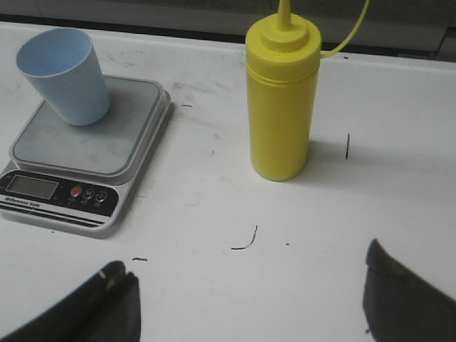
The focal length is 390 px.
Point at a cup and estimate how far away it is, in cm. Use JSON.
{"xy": [58, 61], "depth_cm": 41.9}
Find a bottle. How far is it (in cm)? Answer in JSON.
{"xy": [283, 42], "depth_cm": 29.4}
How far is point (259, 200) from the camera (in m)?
0.422
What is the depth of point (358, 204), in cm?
41.3
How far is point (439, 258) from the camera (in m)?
0.375
